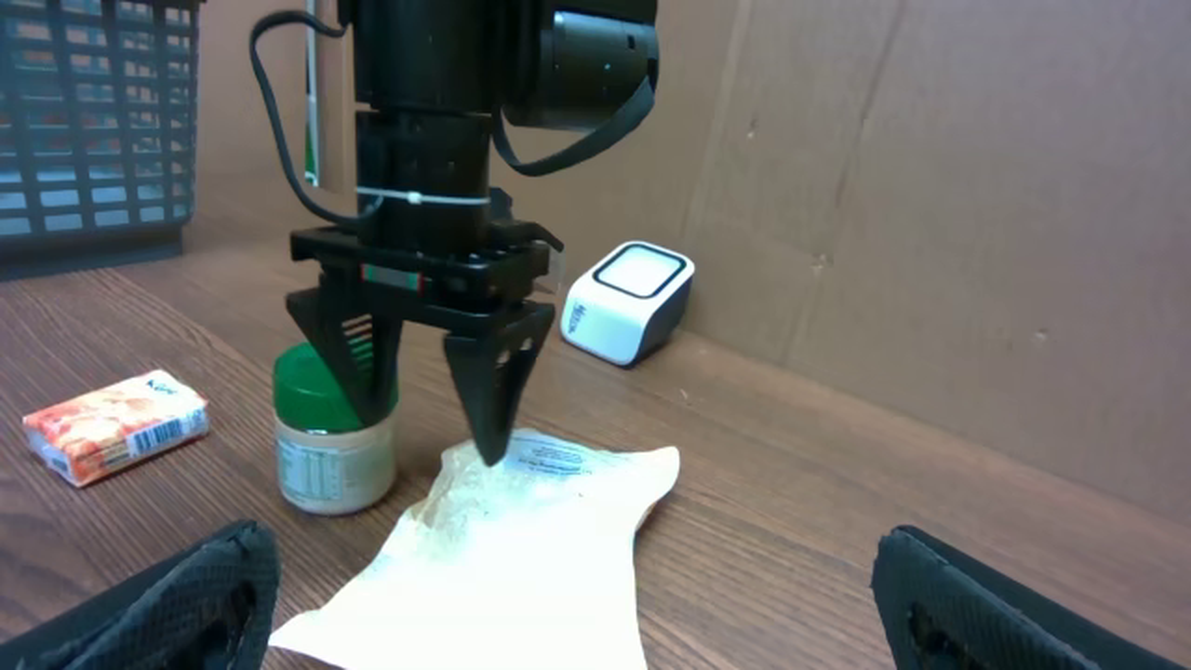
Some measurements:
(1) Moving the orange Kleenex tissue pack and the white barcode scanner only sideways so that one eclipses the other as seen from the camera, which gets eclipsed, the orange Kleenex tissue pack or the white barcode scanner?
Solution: The white barcode scanner.
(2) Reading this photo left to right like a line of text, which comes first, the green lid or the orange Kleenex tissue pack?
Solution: The orange Kleenex tissue pack.
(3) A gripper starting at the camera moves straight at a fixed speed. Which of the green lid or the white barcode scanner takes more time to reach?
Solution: The white barcode scanner.
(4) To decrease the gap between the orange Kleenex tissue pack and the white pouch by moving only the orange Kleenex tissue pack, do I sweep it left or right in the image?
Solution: Right.
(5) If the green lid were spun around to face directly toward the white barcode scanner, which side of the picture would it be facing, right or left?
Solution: Right.
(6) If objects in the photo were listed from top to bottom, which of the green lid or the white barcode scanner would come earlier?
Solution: The white barcode scanner.
